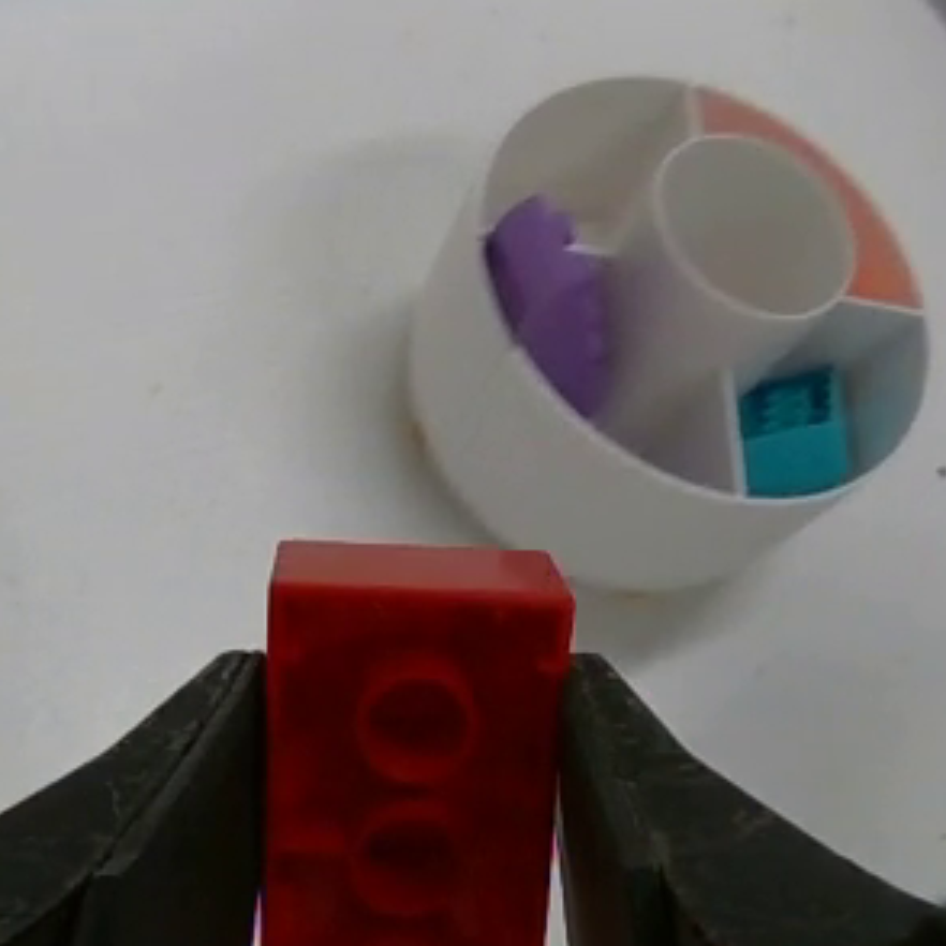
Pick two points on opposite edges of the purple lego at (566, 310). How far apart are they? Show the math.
Physical size ≈ 5.2 cm
Edge pixels: (499, 220), (609, 367)
Size in pixels = sqrt((609 - 499)^2 + (367 - 220)^2) = 184 px
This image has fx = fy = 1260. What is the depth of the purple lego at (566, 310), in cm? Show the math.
Depth = focal length * physical size / size in pixels = 1260 * 5.2 / 184 = 35.6 cm
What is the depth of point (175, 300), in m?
0.42
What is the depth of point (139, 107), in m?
0.45
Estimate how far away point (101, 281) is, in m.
0.41
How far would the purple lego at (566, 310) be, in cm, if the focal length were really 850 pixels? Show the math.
Depth = focal length * physical size / size in pixels = 850 * 5.2 / 184 = 24.0 cm
